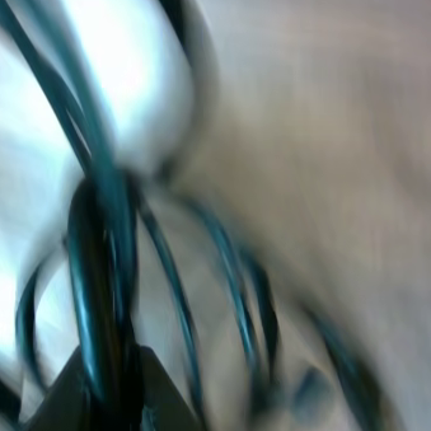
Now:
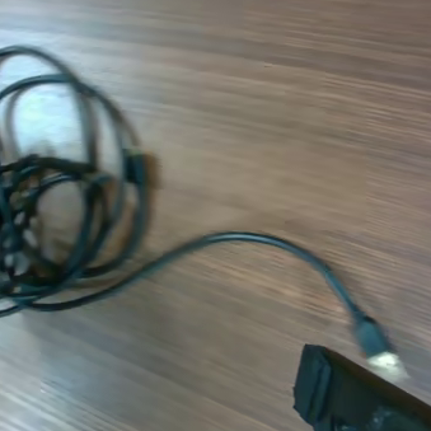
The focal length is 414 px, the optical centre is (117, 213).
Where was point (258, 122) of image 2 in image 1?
out of view
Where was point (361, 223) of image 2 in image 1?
out of view
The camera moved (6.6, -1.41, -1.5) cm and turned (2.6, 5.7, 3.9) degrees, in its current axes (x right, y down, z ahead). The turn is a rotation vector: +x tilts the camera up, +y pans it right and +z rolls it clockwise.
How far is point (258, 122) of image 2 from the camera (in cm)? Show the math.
Same point in image 1: out of view, so can't triangulate
Estimated depth ≈ 27.9 cm
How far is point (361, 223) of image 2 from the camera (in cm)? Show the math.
Same point in image 1: out of view, so can't triangulate
Estimated depth ≈ 25.8 cm
